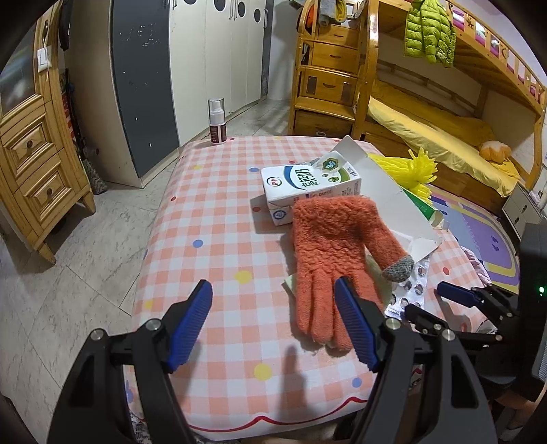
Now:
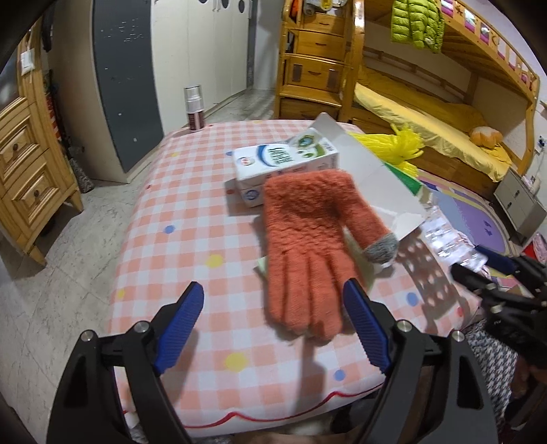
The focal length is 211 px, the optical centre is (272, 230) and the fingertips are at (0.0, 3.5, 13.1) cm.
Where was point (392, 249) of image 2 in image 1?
[408, 269]
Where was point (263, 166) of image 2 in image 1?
[291, 188]
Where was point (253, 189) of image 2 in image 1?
[281, 209]
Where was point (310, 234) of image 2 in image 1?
[335, 254]
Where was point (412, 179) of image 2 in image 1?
[426, 204]
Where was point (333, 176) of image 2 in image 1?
[358, 202]
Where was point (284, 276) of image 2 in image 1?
[311, 293]
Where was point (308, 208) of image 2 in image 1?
[334, 230]
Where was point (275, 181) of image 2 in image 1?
[304, 204]
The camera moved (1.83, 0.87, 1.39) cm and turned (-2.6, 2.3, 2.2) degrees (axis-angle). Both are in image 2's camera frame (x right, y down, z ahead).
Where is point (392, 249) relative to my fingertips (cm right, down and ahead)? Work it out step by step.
Match in image 1: (408, 269)
Lens distortion: too large to triangulate
Depth by eye ≈ 13.3 cm
Right of the camera ≈ 8.5 cm
Down from the camera ≈ 1.3 cm
From the fingertips = (right, down, depth) - fingertips = (8.5, 1.3, 13.3) - (0.0, 3.5, 13.1) = (8.5, -2.2, 0.2) cm
Between the fingers? no
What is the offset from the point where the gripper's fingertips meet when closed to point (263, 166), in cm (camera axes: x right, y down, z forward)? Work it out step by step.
Match in image 1: (291, 188)
Lens distortion: small
Without the rotation = (291, 188) rotated by (2.6, -2.3, -2.2) degrees = (281, 178)
Parallax in x = 281 - 263 = 18 px
Pixels from centre = 281 - 272 = 9 px
Depth = (focal length · move right - pixels from centre · move ahead) / parallax = (211 · 1.83 - 9 · 1.39) / 18 = (386.13 - 12.51) / 18 = 373.62 / 18 = 20.8 cm
Right of the camera ≈ -0.9 cm
Down from the camera ≈ -6.6 cm
From the fingertips = (right, down, depth) - fingertips = (-0.9, -6.6, 20.8) - (0.0, 3.5, 13.1) = (-0.9, -10.1, 7.7) cm
Between the fingers? no
